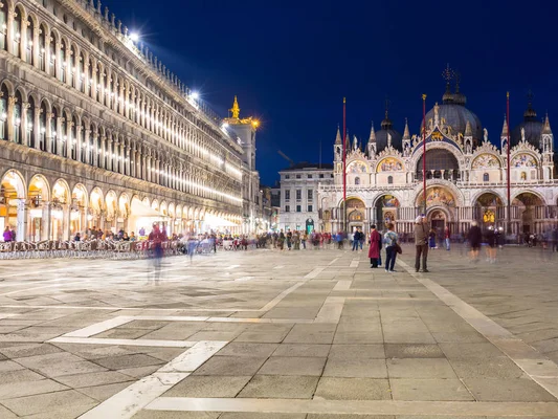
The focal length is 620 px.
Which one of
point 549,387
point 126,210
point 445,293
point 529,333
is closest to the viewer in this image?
point 549,387

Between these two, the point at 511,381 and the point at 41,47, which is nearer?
the point at 511,381

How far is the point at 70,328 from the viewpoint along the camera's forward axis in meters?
7.76

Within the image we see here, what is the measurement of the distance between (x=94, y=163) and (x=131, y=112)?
931 centimetres

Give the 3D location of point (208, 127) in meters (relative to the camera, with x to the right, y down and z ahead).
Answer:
(-8.49, -9.95, 75.03)

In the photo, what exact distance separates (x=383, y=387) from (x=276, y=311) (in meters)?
4.64

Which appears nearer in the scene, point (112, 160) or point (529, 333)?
point (529, 333)

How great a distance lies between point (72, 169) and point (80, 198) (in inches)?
99.3

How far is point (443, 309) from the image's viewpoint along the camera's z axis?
9.81 metres

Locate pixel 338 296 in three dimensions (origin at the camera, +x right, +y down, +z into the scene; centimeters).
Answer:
(113, 165, 1170)

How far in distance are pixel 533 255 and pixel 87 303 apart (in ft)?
103

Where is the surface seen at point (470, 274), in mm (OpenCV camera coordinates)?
(5488, 1875, 17789)

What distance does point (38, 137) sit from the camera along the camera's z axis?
32.5 meters

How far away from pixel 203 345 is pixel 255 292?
583 centimetres

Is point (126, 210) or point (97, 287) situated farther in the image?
point (126, 210)

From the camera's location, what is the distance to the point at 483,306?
33.3 feet

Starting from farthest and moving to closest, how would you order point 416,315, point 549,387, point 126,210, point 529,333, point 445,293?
point 126,210
point 445,293
point 416,315
point 529,333
point 549,387

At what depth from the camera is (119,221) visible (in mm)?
45232

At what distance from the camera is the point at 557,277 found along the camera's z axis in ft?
55.4

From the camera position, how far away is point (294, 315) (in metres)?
9.03

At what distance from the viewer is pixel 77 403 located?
176 inches

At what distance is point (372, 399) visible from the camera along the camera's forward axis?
4585 millimetres

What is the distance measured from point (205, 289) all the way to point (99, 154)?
30.4 meters
